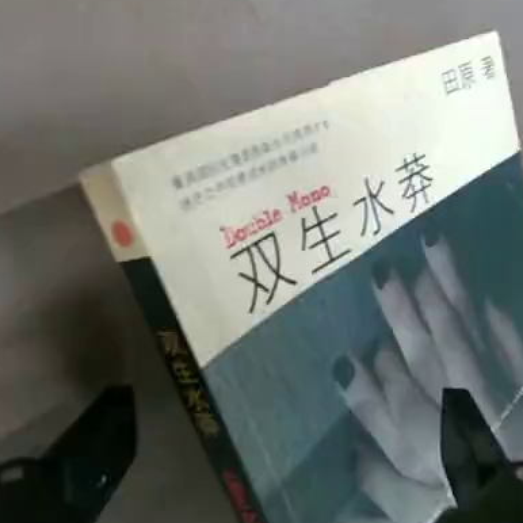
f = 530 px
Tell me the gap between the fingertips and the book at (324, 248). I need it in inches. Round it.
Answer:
The book at (324, 248) is 2 in away.
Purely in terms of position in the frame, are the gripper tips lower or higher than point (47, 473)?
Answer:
The gripper tips are higher in the frame.
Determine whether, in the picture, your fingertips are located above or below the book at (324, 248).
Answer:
In the picture, the fingertips are below the book at (324, 248).
